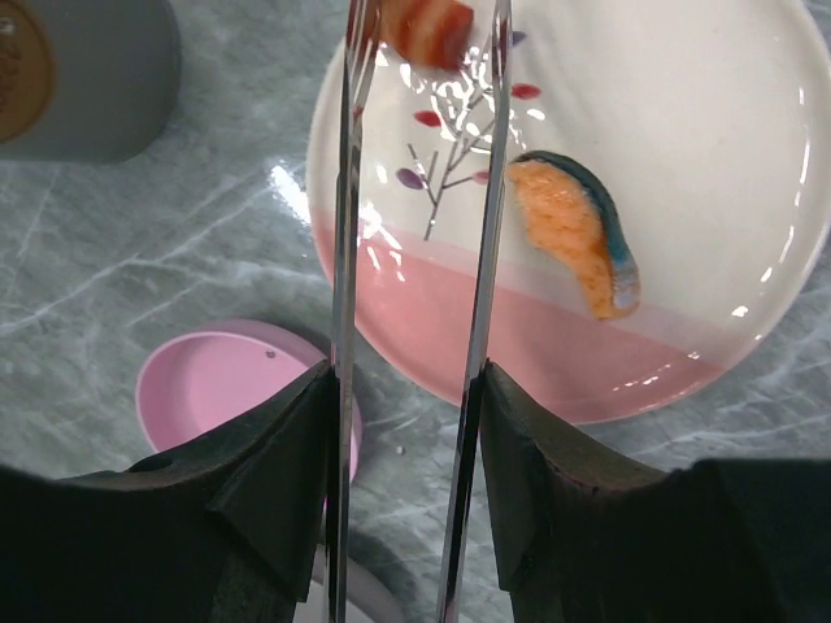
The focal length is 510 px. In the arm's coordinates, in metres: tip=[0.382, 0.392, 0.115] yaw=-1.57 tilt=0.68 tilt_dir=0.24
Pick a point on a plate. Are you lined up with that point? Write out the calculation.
Plate: at (694, 104)
Going straight down, the gripper lands at: (453, 307)
Error right in the image ~ 0.094 m
Error up in the image ~ 0.085 m
Image right, in the arm's axes = (cos(yaw), sin(yaw)) = (cos(-1.57), sin(-1.57)) = (0.001, -1.000)
Image up, in the arm's axes = (-sin(yaw), cos(yaw)) = (1.000, 0.001)
Move = error right * image right + error up * image up = 0.094 * (0.001, -1.000) + 0.085 * (1.000, 0.001) = (0.085, -0.094) m
New position = tip + move = (0.382, 0.392) + (0.085, -0.094) = (0.467, 0.298) m
Length of the move = sqrt(0.085**2 + (-0.094)**2) = 0.127 m
Lined up (within 0.02 m)? 0.127 >= 0.02, so no
